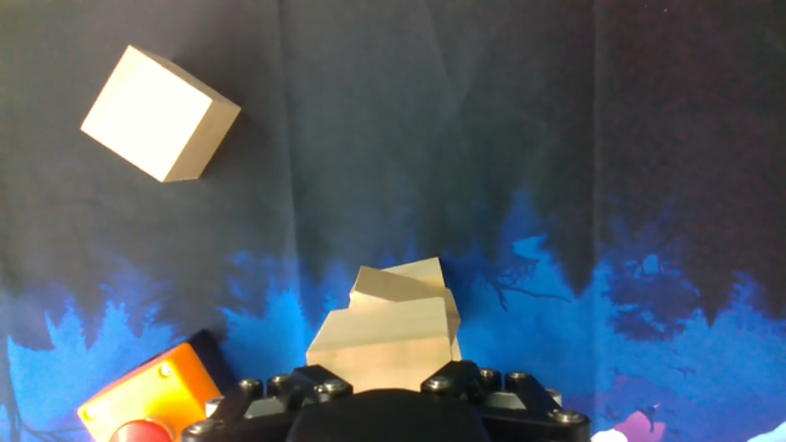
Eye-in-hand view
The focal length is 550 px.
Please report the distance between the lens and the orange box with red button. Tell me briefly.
Maybe 0.355 m.
